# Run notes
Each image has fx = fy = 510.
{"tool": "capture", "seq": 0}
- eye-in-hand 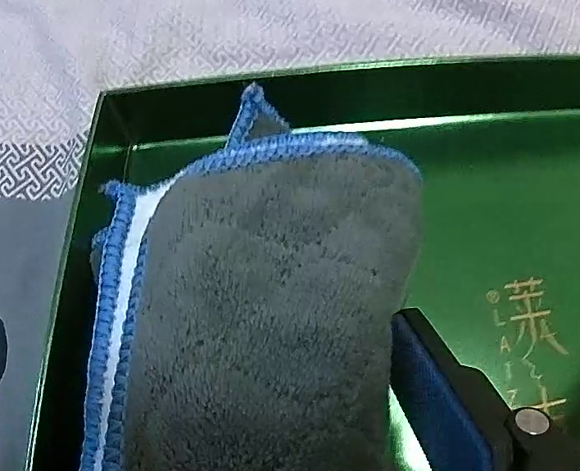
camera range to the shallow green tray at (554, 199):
17.6cm
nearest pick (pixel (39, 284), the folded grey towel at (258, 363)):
the folded grey towel at (258, 363)
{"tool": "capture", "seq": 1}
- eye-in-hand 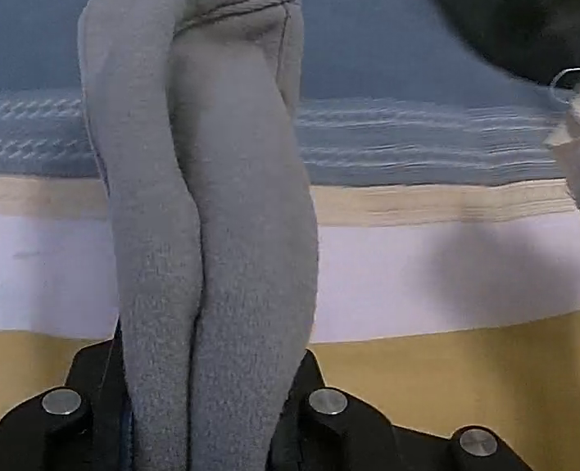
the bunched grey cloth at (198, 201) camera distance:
10.0cm
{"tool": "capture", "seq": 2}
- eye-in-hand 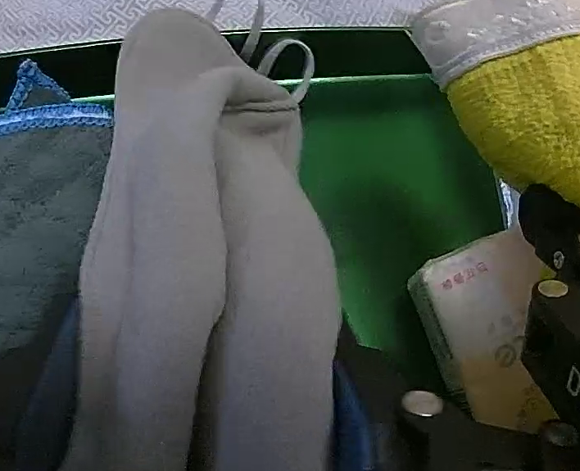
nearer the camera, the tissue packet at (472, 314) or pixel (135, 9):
the tissue packet at (472, 314)
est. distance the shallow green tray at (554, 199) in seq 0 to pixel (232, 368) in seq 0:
14.2cm
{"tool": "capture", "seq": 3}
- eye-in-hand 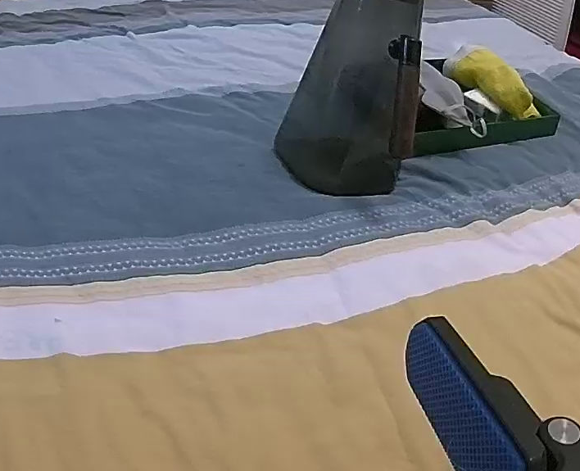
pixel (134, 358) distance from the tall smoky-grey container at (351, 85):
32.1cm
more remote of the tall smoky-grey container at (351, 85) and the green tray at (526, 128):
the green tray
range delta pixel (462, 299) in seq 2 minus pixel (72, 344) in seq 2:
7.6cm
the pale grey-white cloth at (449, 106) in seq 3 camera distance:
62.7cm
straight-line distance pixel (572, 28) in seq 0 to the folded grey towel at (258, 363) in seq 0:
24.5cm
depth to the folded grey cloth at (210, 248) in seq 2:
9.5cm
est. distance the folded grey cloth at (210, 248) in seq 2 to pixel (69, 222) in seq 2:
5.0cm
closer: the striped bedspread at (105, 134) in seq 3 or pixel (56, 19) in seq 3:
the striped bedspread at (105, 134) in seq 3
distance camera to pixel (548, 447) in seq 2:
7.4cm
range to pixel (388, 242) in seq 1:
22.1cm
